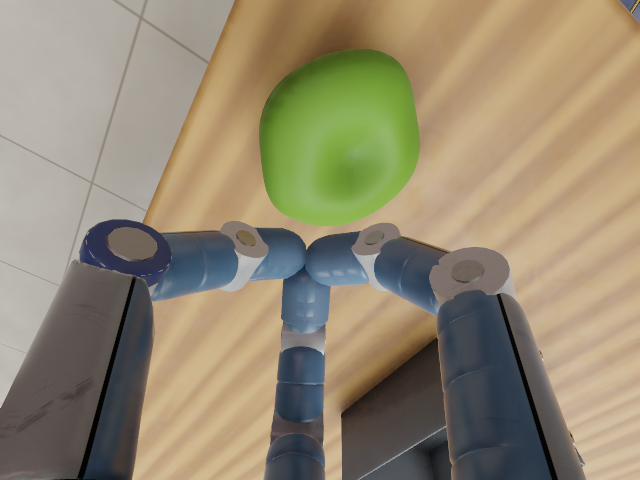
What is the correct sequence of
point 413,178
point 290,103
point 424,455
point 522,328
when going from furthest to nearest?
point 424,455
point 413,178
point 290,103
point 522,328

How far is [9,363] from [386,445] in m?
2.30

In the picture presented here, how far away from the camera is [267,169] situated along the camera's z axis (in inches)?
8.41

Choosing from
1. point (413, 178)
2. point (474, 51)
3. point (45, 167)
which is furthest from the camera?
point (45, 167)

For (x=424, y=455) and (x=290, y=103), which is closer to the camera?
(x=290, y=103)

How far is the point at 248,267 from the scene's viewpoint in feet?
0.33

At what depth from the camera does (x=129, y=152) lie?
1154 mm

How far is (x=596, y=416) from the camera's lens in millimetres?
489

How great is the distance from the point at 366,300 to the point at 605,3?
12.44 inches

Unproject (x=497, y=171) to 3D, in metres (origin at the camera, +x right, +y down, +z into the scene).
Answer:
(0.159, -0.061, 0.299)

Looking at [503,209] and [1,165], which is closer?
[503,209]

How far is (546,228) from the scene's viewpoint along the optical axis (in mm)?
328

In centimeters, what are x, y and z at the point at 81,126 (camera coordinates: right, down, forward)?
(-79.4, -37.8, 111.2)

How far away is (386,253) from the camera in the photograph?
97mm

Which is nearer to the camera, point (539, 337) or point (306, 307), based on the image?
point (306, 307)

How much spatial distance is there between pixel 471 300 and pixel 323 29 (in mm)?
246

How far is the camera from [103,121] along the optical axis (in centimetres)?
110.1

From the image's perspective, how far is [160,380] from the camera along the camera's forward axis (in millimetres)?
483

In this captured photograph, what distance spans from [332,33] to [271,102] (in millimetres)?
93

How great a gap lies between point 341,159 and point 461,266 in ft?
0.52

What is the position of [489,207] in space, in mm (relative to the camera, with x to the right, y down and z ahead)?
(161, -31, 318)

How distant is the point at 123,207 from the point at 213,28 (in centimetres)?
72.6

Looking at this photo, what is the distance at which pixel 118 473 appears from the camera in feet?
0.15
